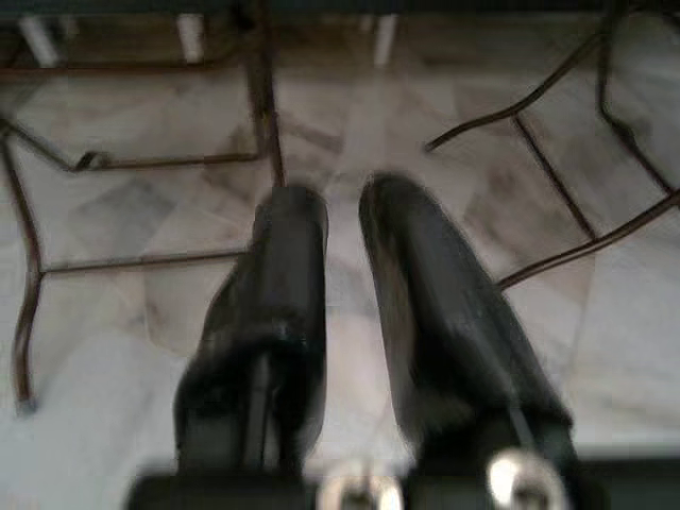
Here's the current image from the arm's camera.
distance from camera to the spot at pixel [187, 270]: 0.89 m
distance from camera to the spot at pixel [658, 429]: 0.75 m
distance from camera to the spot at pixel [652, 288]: 0.91 m
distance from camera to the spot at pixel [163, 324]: 0.82 m
